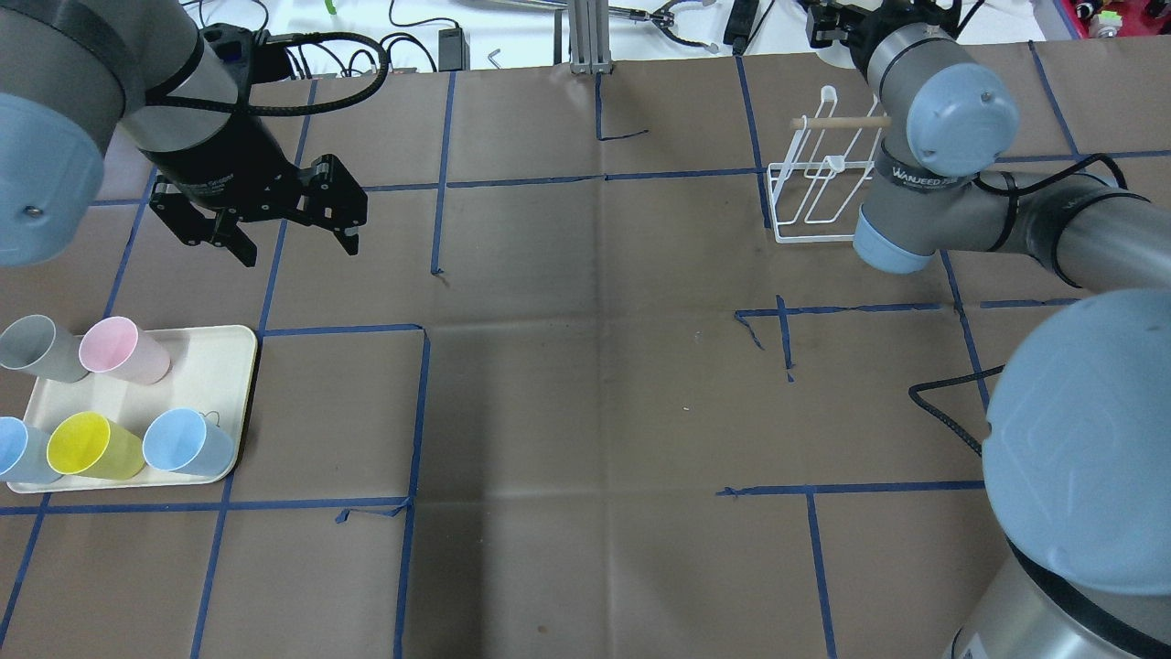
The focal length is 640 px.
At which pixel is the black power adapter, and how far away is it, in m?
(453, 48), 1.210 m
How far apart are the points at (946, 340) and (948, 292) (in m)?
0.07
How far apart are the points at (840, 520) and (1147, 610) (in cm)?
54.2
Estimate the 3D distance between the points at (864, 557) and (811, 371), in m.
0.23
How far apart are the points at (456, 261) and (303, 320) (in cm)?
23.2
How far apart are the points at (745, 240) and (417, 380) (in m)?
0.50
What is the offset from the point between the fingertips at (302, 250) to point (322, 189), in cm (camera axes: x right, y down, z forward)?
5.5, -3.5, -8.8
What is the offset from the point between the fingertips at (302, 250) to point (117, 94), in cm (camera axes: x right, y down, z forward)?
2.5, -4.4, -25.8
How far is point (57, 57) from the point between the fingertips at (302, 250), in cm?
29.6
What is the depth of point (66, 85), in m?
0.28
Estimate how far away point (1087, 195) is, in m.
0.51
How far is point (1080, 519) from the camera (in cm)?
23.9
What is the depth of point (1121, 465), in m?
0.23
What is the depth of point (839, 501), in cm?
77.0
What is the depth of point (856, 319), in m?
0.86
